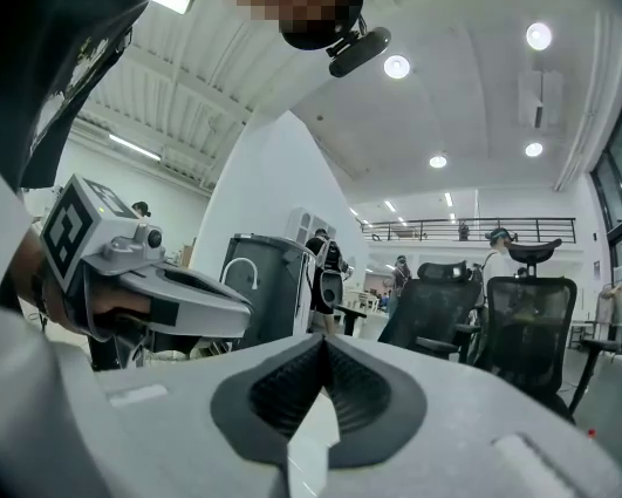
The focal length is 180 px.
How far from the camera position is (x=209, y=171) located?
3.09m

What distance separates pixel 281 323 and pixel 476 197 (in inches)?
288.15

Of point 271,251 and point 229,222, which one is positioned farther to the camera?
point 229,222

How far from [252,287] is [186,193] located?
4.07 meters

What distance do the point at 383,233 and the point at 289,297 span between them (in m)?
6.01

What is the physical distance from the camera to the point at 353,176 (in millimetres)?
7107

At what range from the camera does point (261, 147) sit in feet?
5.19

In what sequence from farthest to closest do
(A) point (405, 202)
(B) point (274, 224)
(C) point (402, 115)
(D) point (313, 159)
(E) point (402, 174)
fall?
(A) point (405, 202)
(E) point (402, 174)
(C) point (402, 115)
(D) point (313, 159)
(B) point (274, 224)

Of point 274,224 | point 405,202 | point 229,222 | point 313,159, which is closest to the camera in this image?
point 229,222

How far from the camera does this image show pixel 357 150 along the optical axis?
5.60m

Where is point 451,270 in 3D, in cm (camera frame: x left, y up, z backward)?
(-88.1, -13.2, -92.6)

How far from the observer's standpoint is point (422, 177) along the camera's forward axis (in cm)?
541.6

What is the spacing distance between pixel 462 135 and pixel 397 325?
18.760ft

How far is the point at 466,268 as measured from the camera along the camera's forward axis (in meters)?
0.82

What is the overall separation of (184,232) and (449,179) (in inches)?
313.85

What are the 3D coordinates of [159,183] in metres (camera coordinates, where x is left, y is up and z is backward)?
(3.520, 1.520, -3.310)

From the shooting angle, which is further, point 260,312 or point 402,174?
point 402,174

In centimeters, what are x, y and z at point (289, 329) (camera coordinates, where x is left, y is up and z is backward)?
(17.1, -64.0, -132.9)

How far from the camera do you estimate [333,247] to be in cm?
223.0

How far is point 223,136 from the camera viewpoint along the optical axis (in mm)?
2399

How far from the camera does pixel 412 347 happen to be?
81.9cm

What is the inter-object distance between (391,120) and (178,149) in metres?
5.18

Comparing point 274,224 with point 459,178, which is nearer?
point 274,224
